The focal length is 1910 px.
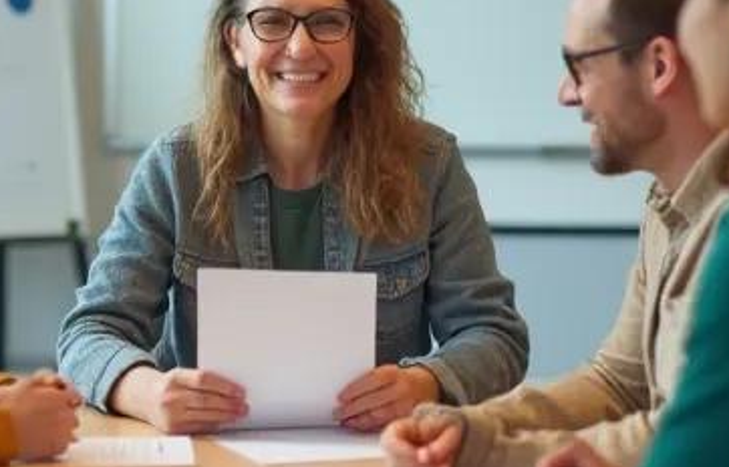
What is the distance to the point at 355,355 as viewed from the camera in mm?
2331

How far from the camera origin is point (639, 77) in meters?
2.27

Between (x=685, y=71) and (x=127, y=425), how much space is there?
813 mm

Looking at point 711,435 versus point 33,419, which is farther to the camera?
point 33,419

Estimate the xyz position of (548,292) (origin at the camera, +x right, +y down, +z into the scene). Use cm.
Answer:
(47, 15, 491)

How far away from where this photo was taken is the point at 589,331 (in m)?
4.91

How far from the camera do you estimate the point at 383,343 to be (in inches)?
107

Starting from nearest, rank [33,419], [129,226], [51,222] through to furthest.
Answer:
[33,419], [129,226], [51,222]

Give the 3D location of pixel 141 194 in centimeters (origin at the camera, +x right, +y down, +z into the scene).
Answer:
(-31, -6, 269)

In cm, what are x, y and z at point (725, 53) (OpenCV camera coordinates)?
(28, -14, 148)

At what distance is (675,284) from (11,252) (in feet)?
10.1

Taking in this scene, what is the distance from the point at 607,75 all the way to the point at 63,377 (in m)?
0.78

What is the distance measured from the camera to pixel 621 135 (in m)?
2.29

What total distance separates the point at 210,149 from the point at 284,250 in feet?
0.59

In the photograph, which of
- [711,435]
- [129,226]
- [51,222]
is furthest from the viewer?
[51,222]

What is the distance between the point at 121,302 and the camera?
2623 millimetres

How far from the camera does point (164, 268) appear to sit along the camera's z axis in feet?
8.77

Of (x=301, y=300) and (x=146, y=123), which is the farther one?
(x=146, y=123)

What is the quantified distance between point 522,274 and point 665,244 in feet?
8.75

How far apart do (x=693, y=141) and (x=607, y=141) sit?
10cm

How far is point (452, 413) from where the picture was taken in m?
2.12

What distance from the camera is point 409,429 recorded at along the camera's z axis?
6.84 feet

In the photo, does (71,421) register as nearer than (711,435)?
No
